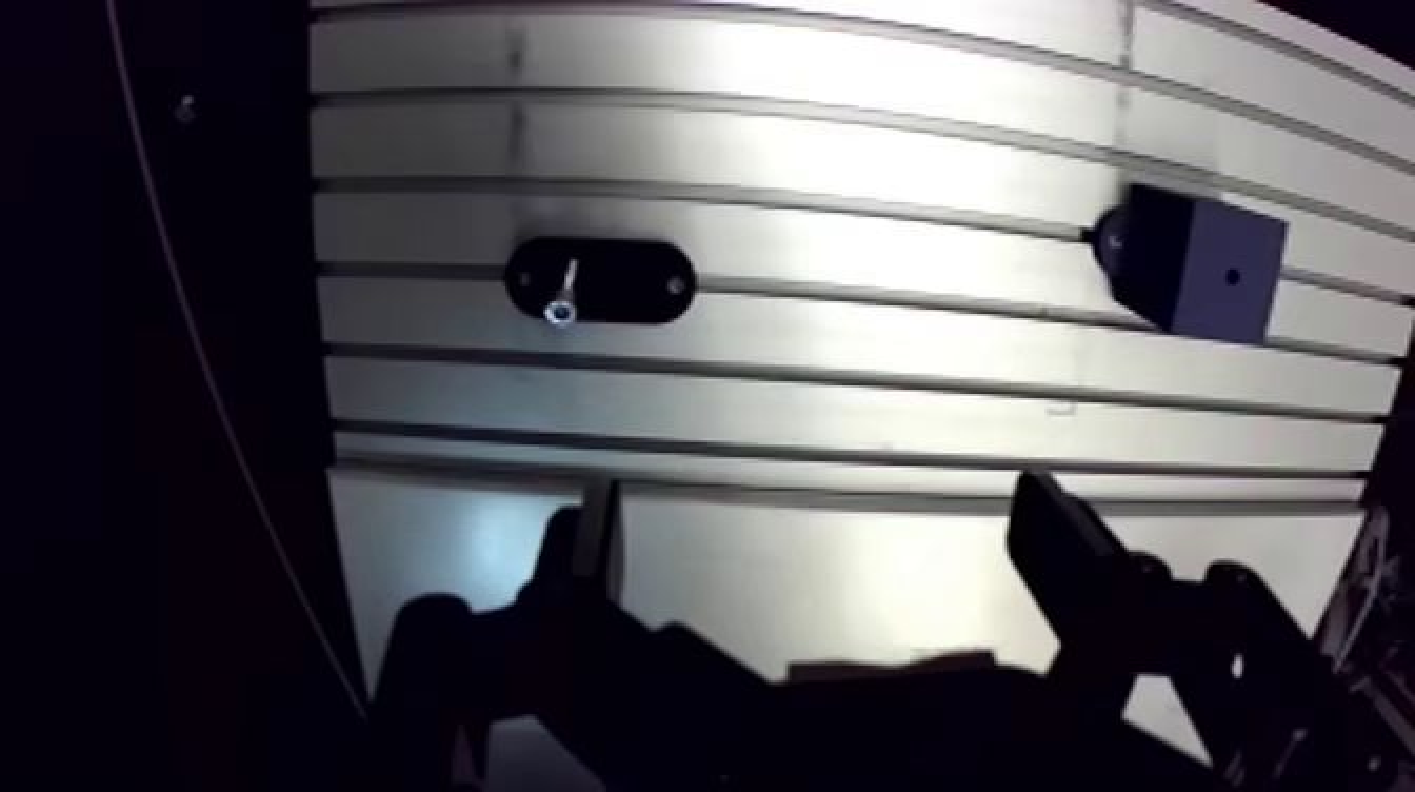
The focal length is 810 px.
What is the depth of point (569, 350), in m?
0.459
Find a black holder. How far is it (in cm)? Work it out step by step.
Position in the image: (630, 281)
Endpoints: (504, 281), (695, 281)
Apparent size = 695 - 504 = 191 px
True size: about 10.4 cm
Depth = focal length * true size / apparent size = 810 * 10.4 / 191 = 44.1 cm
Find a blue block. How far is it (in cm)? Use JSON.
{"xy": [1205, 264], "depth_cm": 36.1}
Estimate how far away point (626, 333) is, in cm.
45.5
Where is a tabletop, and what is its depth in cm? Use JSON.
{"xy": [845, 420], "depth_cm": 47.4}
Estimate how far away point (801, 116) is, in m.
0.413
